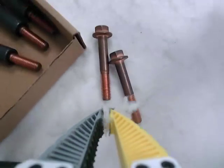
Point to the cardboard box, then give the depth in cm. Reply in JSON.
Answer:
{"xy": [52, 64], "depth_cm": 14.4}

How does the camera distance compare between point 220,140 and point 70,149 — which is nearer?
point 70,149

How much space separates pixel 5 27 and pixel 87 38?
0.093 metres

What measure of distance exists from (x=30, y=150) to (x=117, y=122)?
12.8 cm

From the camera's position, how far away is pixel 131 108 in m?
0.177

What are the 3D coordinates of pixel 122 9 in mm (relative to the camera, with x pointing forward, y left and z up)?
(188, -12, 88)

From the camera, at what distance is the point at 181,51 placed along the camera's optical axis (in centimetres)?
18.1

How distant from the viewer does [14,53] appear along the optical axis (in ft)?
0.580

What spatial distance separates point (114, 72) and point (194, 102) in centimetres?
9.5

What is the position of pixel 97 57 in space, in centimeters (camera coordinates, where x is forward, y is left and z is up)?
(18.6, 1.8, 3.1)

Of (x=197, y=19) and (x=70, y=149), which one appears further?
(x=197, y=19)

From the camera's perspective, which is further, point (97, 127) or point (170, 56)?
point (170, 56)

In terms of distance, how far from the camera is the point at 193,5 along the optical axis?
0.183 metres

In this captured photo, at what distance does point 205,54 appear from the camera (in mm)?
180

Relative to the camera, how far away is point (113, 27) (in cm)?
18.7

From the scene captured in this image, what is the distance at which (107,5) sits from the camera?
0.189 meters

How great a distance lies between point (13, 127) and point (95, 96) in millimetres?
98

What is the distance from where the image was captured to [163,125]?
0.575 ft
